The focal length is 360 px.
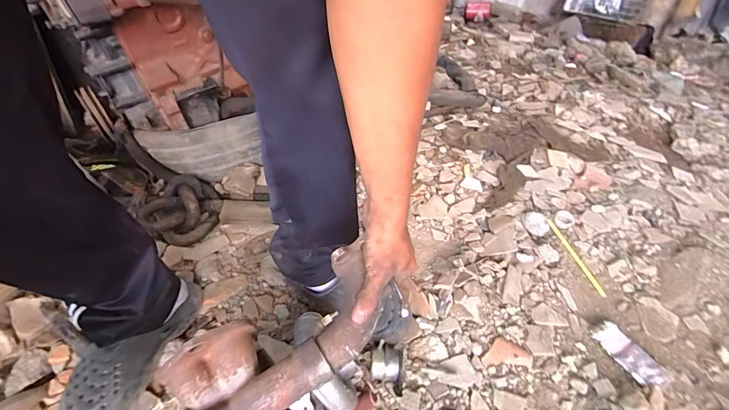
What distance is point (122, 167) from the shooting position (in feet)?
3.060

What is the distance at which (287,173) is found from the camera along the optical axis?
46.3cm

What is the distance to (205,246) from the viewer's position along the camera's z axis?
31.59 inches

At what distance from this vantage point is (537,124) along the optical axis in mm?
1224

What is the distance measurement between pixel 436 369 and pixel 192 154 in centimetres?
71.1

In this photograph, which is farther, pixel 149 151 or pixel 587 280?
pixel 149 151

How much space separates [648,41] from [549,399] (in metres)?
1.985

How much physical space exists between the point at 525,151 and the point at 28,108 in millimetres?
1070

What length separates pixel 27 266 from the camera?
15.05 inches

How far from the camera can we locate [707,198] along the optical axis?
3.135 ft

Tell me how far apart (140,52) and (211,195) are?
0.351 metres

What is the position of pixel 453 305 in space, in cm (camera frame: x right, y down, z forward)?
(16.8, 18.8, 68.4)

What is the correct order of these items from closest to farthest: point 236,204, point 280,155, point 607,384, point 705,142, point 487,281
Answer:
point 280,155 → point 607,384 → point 487,281 → point 236,204 → point 705,142

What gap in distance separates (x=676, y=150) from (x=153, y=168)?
1.489 meters

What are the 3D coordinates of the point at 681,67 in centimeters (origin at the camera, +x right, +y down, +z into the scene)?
(146.8, -63.7, 168.7)

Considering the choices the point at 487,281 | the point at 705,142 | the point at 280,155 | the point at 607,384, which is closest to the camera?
the point at 280,155

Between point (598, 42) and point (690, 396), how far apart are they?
5.797 ft

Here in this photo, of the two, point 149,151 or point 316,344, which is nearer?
point 316,344

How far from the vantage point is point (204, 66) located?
901 mm

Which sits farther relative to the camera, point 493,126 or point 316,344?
point 493,126

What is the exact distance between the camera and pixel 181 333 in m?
0.634

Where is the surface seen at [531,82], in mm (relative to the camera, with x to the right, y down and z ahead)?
(690, -506, 1507)

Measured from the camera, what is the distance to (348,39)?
0.904 ft
